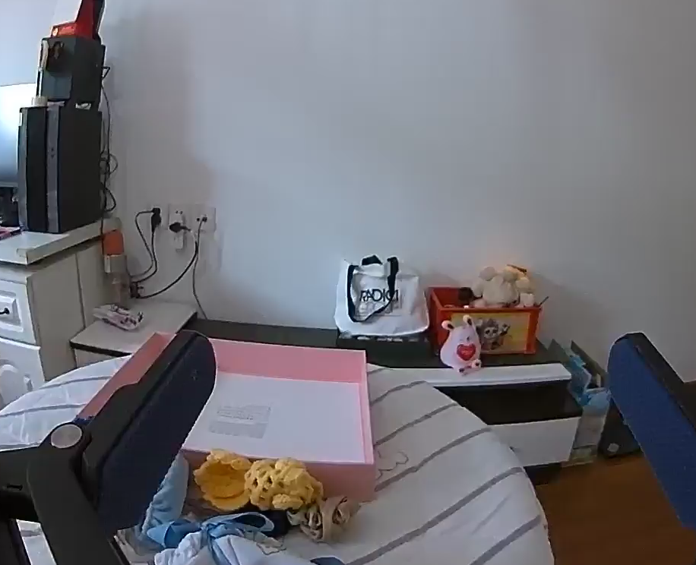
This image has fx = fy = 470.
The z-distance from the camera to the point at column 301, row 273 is 5 feet.
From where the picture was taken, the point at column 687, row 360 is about 5 feet away.
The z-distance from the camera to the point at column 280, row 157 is 4 feet.
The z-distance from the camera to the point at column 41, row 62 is 3 feet.
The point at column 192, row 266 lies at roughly 5 feet from the camera.
